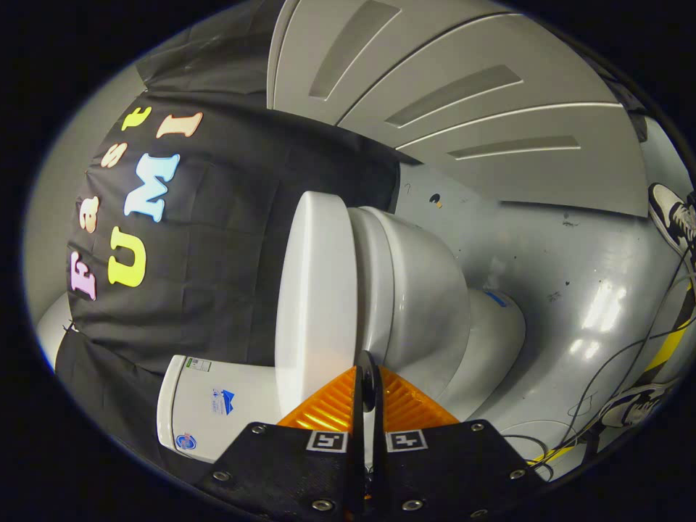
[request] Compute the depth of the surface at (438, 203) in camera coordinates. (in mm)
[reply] 869
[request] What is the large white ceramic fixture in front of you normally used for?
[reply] Going to the bathroom
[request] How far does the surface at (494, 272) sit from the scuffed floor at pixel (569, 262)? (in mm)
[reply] 229
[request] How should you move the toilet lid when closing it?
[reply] Lower it slowly and gently
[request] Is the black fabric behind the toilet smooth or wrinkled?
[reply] Wrinkled
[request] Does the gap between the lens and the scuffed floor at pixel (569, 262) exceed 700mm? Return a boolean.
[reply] False
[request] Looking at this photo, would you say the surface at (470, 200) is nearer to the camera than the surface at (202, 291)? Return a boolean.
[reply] True
